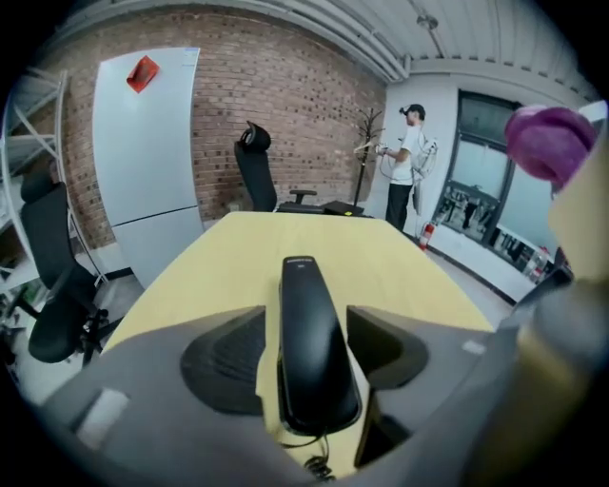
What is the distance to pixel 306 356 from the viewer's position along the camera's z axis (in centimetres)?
7.9

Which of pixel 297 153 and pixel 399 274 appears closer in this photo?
pixel 399 274

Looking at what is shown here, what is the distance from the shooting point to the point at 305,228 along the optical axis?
40.7cm

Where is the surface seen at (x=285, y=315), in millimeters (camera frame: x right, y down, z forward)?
(-19, 69, 121)

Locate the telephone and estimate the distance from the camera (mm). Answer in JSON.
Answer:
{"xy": [309, 352], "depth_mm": 82}

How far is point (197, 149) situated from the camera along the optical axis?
87.5cm

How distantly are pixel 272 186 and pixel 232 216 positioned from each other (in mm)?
720

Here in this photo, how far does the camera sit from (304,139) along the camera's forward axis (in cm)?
134.6

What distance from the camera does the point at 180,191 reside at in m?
0.554

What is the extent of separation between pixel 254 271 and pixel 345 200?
2.201 m

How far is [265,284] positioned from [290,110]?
1596 mm

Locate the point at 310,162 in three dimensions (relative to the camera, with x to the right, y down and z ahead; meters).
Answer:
(0.049, -0.879, 1.533)

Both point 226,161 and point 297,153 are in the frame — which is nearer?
point 226,161

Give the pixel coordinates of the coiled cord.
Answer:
(319, 463)

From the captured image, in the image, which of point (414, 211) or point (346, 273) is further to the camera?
point (414, 211)

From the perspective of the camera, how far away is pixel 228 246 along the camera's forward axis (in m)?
0.290

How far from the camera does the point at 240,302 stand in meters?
0.175

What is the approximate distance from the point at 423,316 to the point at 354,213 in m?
1.300

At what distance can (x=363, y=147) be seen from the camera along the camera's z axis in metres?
1.810
